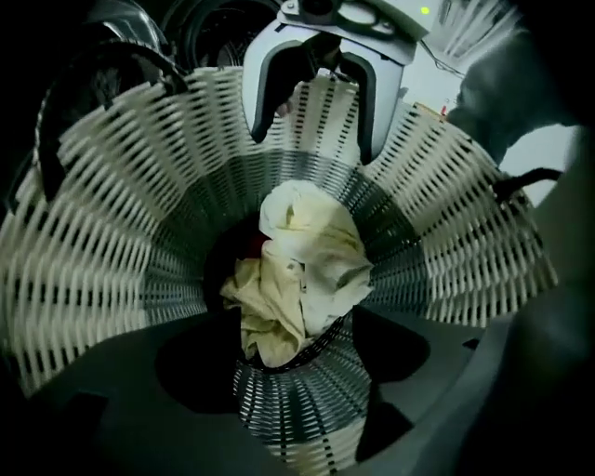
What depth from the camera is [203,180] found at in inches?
6.53

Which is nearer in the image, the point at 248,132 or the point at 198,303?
the point at 248,132

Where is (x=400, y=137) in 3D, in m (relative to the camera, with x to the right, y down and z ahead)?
(0.137, -0.137, 0.139)

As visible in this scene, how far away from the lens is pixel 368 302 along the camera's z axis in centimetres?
21.7

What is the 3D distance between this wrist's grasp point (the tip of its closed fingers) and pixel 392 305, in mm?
151

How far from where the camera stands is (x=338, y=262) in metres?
0.232

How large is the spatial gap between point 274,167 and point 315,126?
0.341ft

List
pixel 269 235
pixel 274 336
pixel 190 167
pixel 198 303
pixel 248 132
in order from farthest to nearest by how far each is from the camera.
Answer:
pixel 269 235 > pixel 274 336 > pixel 198 303 > pixel 248 132 > pixel 190 167

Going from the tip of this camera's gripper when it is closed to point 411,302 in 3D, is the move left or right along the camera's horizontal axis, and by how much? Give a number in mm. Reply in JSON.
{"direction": "right", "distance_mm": 140}

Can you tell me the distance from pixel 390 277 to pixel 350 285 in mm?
67

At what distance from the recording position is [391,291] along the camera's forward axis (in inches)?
7.26

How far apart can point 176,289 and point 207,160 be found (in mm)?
181

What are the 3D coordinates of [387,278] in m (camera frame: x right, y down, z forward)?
(0.145, 0.066, 0.203)

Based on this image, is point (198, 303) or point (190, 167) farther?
point (198, 303)

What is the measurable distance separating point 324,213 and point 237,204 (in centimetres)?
17.4

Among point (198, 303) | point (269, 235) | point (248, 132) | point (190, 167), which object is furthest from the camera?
point (269, 235)

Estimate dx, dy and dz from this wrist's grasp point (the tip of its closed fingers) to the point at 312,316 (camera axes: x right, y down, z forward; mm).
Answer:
(18, 85, 118)

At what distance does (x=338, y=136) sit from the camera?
201mm

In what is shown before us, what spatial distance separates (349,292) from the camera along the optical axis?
0.222 m

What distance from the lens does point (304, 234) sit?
23.7cm

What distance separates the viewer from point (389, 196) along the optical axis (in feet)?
0.633

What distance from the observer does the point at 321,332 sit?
23.0 cm

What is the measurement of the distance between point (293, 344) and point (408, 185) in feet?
1.006

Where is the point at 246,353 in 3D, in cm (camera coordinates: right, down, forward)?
(-9.4, 21.0, 20.4)

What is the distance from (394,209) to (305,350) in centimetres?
29.8

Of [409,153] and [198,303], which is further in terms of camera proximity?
[198,303]

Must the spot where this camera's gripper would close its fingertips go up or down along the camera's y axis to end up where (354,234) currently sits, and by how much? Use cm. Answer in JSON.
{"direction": "up", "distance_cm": 6.0}
